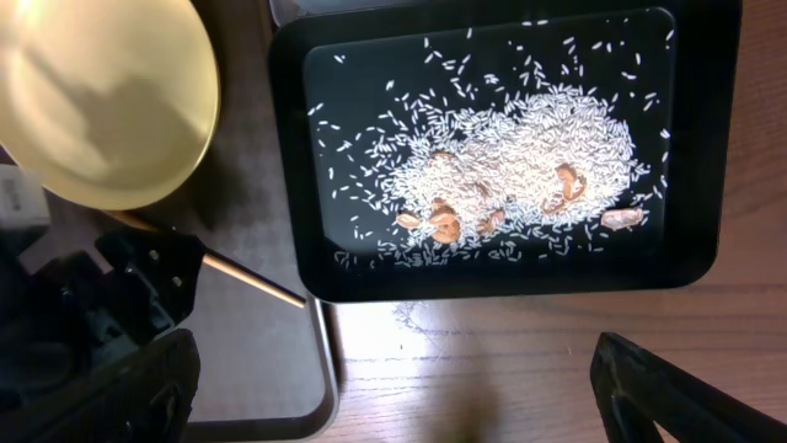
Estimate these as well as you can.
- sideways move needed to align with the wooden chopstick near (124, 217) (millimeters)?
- Left 218mm.
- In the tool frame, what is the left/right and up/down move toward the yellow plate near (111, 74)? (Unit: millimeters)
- Left 210mm and up 47mm.
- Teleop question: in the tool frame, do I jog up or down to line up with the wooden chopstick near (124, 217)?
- Down.
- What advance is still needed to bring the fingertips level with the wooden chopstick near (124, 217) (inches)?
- 8.7in.
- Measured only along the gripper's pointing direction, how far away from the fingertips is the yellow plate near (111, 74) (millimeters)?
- 240mm.
